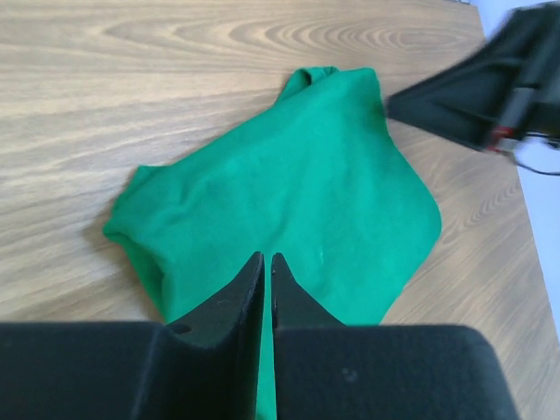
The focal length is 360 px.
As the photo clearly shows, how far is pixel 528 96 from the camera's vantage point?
0.24 meters

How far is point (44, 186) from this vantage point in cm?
18.8

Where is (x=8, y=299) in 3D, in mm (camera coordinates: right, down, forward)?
(-131, 43, 173)

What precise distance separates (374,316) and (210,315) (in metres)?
0.24

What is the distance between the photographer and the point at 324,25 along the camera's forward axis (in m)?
0.34

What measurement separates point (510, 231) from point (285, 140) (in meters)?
0.46

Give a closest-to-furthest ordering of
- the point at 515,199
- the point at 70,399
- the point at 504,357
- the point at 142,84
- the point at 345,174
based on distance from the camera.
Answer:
the point at 70,399 < the point at 142,84 < the point at 345,174 < the point at 504,357 < the point at 515,199

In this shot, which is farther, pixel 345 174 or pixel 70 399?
pixel 345 174

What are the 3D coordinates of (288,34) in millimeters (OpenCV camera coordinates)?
(7, -150, 311)

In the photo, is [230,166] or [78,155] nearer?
[78,155]

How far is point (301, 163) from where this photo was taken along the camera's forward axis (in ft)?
0.91

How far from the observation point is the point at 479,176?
505 mm

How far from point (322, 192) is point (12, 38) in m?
0.21

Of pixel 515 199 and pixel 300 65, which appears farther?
pixel 515 199

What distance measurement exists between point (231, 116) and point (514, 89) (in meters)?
0.20

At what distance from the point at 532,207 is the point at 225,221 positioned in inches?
23.39

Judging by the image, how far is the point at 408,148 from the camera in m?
0.40

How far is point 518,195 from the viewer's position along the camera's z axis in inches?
23.01

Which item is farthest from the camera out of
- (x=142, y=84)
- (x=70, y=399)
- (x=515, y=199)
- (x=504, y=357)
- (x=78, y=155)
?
(x=515, y=199)

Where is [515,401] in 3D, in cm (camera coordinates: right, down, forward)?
(32.2, 26.2, 48.4)

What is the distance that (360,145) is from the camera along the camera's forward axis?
31.9 centimetres

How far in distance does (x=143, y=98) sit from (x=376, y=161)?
0.20 m

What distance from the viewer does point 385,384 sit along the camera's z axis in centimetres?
3.0
